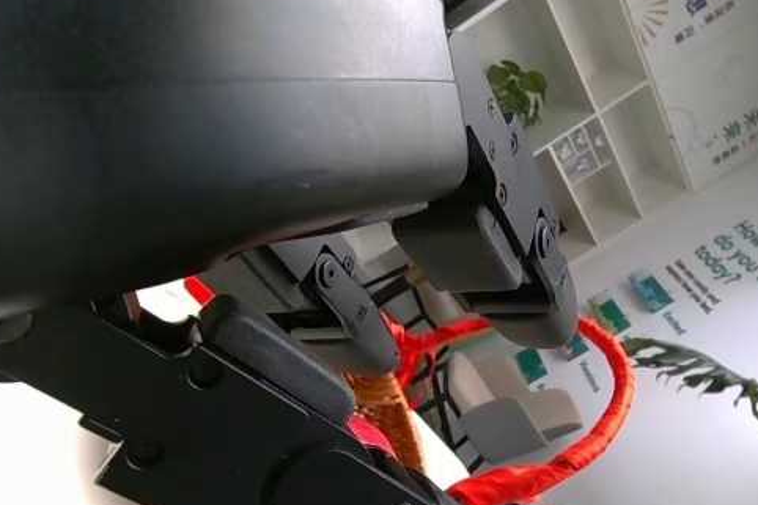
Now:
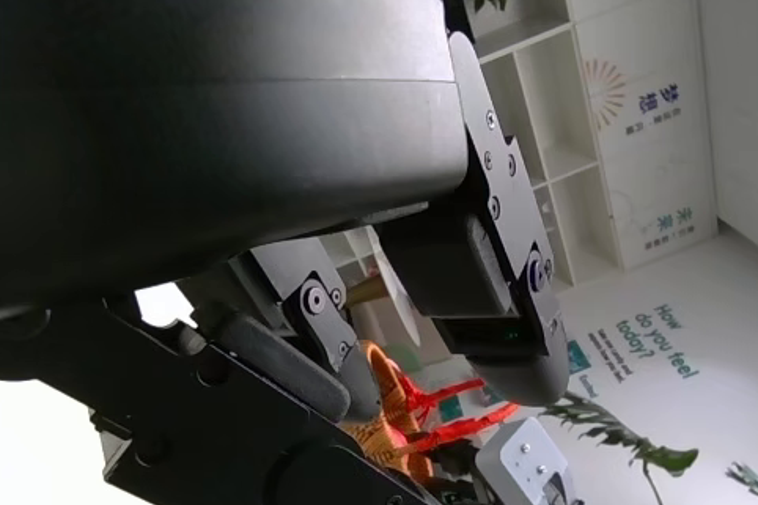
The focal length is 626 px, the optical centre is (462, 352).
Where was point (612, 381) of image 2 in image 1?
[699, 313]
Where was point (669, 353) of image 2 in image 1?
[757, 273]
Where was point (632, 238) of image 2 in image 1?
[698, 155]
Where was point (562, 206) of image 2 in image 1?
[616, 136]
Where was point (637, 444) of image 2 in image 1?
[743, 386]
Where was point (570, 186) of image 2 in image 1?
[621, 112]
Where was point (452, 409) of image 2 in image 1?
[533, 367]
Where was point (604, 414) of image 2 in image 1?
[702, 358]
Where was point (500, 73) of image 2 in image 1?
[528, 5]
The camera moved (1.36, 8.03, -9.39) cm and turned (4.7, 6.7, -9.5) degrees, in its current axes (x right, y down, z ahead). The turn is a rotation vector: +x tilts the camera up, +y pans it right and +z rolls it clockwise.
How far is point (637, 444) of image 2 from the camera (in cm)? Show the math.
Same point in image 1: (743, 386)
Lens distortion: small
With the camera's turn undone = (743, 386) rotated by (-4.7, -6.7, 9.5) degrees = (649, 474)
Parallax in y = 474 − 444 = 30 px
Pixels from centre = 474 − 352 = 122 px
Depth = (focal length × move down − pixels from centre × move ahead) / parallax = (626 × 8.03 − 122 × (-9.39)) / 30 = (5026.78 − (-1145.58)) / 30 = 6172.36 / 30 = 205.7 cm
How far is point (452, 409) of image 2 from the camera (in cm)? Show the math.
Same point in image 1: (533, 367)
Lens distortion: small
With the camera's turn undone = (533, 367) rotated by (-4.7, -6.7, 9.5) degrees = (452, 424)
Parallax in y = 424 − 409 = 15 px
Pixels from centre = 424 − 352 = 72 px
Depth = (focal length × move down − pixels from centre × move ahead) / parallax = (626 × 8.03 − 72 × (-9.39)) / 15 = (5026.78 − (-676.08)) / 15 = 5702.86 / 15 = 380.2 cm
